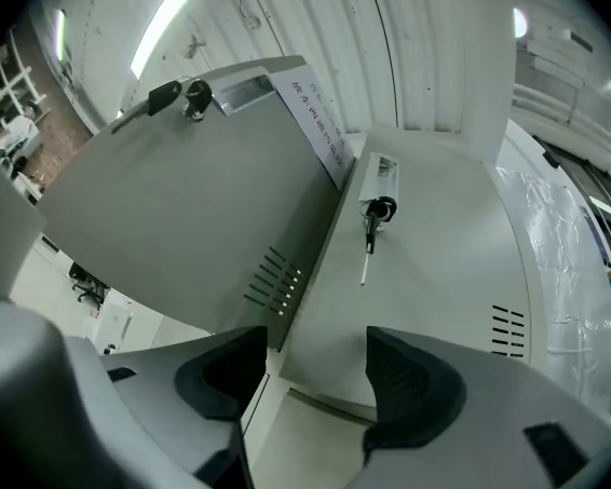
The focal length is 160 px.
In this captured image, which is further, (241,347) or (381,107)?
(381,107)

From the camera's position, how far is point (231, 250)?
0.459 feet

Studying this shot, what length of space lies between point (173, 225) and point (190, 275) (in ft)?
0.133

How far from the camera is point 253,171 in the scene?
155 mm

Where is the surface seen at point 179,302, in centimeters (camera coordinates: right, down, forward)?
(-9.6, 4.4, 10.4)

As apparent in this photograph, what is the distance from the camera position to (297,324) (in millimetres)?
191

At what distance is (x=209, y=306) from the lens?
12.2cm

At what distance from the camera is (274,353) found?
0.175 m

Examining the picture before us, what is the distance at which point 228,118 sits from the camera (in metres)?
0.127

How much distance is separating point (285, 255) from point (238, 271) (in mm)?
62

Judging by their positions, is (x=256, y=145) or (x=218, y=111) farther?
(x=256, y=145)

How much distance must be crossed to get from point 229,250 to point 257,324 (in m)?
0.083

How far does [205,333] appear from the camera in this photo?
221 mm

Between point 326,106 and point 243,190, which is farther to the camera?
point 326,106

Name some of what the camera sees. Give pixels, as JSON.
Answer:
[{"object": "lock", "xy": [376, 209]}]

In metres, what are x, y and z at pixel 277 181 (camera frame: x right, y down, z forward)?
(-0.032, -0.072, 0.181)

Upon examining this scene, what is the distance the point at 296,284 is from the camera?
0.206m

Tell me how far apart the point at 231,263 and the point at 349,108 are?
58.98 inches
